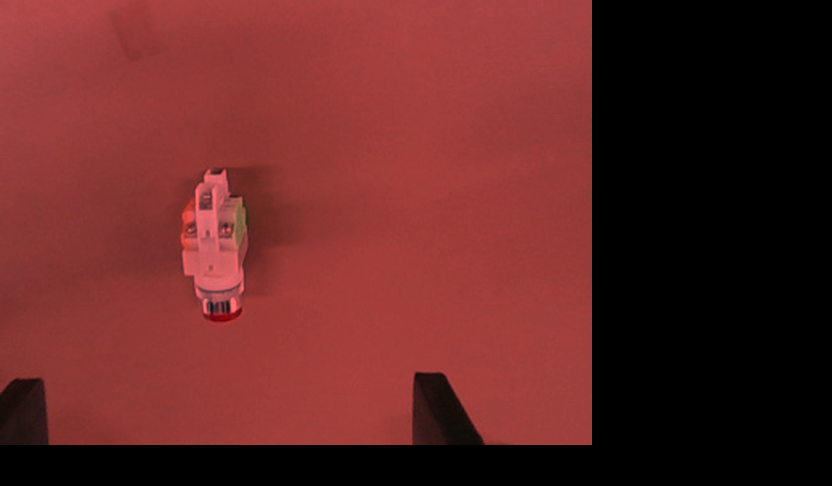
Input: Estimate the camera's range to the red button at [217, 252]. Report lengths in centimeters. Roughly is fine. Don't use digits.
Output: thirty-three centimetres
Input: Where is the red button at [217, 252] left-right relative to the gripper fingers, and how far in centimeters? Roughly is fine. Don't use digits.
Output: two centimetres left
